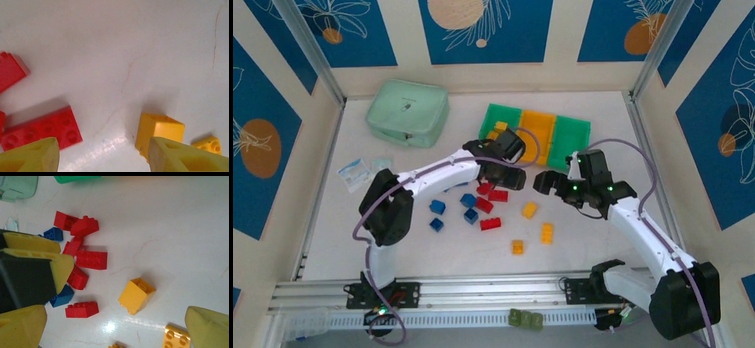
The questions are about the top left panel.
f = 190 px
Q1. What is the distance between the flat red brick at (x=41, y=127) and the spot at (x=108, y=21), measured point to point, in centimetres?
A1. About 11.6 centimetres.

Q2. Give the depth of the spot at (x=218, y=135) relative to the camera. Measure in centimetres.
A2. About 23.8 centimetres.

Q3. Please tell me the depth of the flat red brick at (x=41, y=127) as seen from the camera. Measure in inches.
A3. About 6.1 inches.

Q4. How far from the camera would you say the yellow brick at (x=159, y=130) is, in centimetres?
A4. About 17.5 centimetres.

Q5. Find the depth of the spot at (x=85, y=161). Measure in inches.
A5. About 7.5 inches.

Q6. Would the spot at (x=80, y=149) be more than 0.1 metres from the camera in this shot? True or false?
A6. True.

